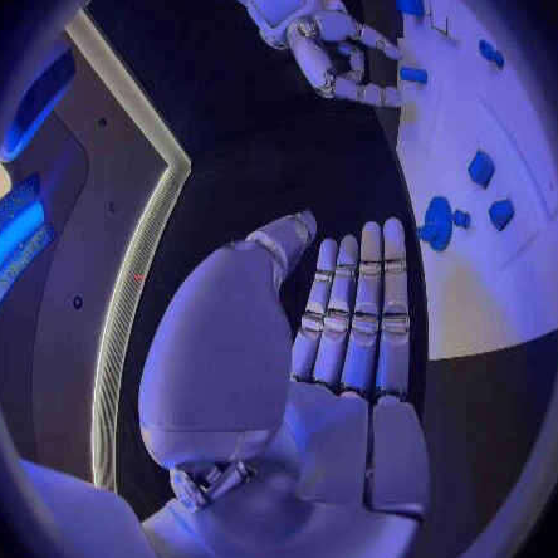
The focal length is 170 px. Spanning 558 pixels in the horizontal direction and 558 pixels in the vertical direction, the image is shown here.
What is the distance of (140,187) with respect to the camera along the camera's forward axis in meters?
1.099

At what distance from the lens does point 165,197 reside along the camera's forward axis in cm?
124.4

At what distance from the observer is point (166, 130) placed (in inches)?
47.04

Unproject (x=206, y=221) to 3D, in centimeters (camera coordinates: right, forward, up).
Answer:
(-44.1, 95.7, 28.1)

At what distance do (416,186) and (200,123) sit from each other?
1.484m

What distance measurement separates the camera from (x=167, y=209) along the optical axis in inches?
49.93

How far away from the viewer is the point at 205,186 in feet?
3.572

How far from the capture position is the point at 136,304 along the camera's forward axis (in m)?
1.051

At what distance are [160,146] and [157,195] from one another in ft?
1.378

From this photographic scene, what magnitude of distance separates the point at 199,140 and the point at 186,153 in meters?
0.290

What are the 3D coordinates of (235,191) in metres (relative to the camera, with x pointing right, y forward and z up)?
(-0.244, 0.892, 0.397)

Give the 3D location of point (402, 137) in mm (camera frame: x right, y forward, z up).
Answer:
(252, 244, 230)

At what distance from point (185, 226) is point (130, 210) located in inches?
23.65

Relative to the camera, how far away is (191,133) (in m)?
1.159

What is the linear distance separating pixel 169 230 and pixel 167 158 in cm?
60.4

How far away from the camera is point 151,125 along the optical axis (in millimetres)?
1064

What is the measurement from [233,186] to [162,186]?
865 mm

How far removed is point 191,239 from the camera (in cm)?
99.7
